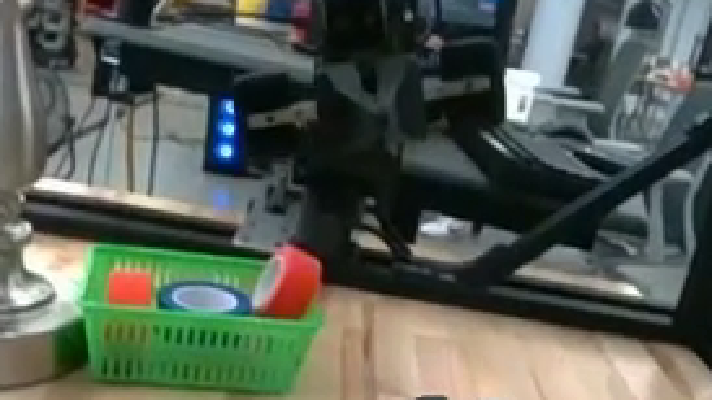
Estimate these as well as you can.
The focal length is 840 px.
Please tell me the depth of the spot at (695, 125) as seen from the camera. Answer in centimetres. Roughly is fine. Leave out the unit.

82

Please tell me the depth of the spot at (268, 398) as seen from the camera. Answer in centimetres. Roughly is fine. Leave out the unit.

55

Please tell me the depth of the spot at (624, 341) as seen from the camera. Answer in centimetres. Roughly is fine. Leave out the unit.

83

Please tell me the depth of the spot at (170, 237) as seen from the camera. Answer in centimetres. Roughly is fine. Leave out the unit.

79

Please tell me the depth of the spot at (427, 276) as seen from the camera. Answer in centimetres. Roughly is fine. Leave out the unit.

83

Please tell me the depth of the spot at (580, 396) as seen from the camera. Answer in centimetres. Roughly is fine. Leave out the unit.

67

